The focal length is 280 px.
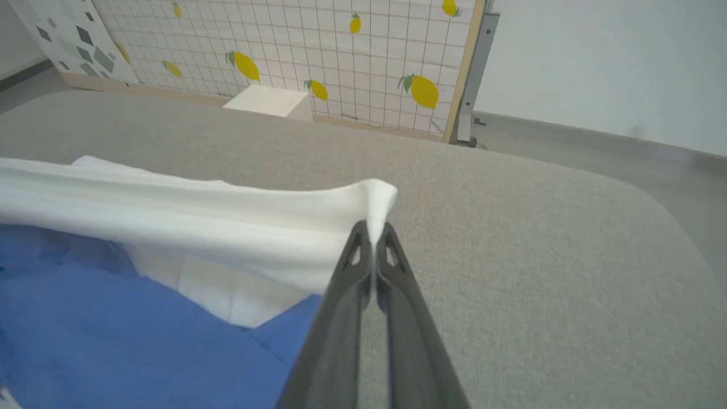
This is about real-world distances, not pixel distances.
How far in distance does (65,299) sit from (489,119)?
43.22 inches

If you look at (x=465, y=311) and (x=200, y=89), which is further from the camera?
(x=200, y=89)

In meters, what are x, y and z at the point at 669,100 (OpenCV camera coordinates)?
(0.873, -0.294, 0.764)

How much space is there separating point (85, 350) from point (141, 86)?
137.5 cm

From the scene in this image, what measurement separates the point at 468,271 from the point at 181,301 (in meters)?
0.23

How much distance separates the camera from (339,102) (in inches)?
36.29

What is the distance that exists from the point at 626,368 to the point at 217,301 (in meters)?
0.31

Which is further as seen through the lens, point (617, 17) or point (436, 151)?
point (617, 17)

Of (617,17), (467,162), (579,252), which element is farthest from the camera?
(617,17)

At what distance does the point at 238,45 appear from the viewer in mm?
888

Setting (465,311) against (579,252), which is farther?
(579,252)

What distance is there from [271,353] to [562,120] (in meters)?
1.08

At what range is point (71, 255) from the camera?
0.23m

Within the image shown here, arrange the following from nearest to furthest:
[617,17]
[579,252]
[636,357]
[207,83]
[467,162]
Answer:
1. [636,357]
2. [579,252]
3. [467,162]
4. [617,17]
5. [207,83]

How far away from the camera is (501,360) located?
199 mm

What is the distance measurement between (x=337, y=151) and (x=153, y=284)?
0.23m

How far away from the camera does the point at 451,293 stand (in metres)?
0.23

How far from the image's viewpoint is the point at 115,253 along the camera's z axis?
9.15 inches

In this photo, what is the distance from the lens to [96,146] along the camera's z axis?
364 millimetres

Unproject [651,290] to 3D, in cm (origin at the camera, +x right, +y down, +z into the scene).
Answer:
(25.8, 7.9, 24.3)

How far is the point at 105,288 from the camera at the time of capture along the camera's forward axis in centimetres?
20.7

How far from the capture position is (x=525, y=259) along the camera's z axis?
0.26m

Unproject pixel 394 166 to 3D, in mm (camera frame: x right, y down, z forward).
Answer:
(37, -44, 343)
